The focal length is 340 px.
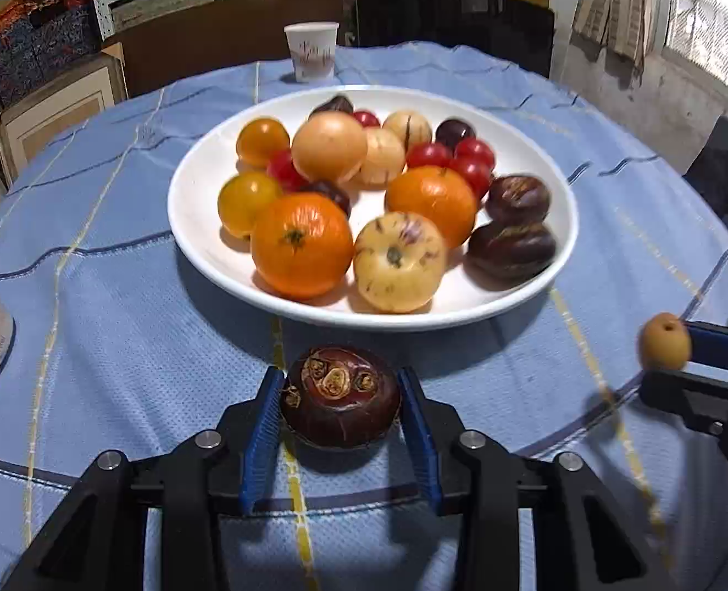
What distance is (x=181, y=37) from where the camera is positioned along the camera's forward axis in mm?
793

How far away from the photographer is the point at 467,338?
15.9 cm

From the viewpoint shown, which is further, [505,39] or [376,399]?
[505,39]

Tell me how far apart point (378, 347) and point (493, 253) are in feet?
0.229

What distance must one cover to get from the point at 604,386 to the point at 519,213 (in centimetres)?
11.1

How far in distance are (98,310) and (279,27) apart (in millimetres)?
1235

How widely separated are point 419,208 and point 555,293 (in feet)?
0.333

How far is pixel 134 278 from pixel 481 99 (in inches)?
17.15

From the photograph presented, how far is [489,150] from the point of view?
0.213 m

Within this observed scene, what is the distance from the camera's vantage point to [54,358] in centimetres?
13.4

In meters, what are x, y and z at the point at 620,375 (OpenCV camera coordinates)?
(0.143, 0.044, 0.143)

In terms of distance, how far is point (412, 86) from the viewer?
1.264 feet

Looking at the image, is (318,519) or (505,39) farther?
(505,39)

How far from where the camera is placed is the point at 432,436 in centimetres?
8.4

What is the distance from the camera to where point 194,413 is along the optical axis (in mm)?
129

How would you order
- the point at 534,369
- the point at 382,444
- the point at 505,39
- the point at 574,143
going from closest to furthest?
1. the point at 382,444
2. the point at 534,369
3. the point at 574,143
4. the point at 505,39

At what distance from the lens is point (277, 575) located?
0.090 metres

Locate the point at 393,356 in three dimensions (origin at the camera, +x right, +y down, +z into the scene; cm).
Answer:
(1.3, 2.8, 15.2)

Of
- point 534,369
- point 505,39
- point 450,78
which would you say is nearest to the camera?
point 534,369

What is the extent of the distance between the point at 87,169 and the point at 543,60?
1820 mm

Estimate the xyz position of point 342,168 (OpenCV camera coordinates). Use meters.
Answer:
(-0.011, -0.070, 0.177)

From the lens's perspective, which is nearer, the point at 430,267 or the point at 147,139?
the point at 430,267

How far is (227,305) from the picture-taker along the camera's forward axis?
16.6cm
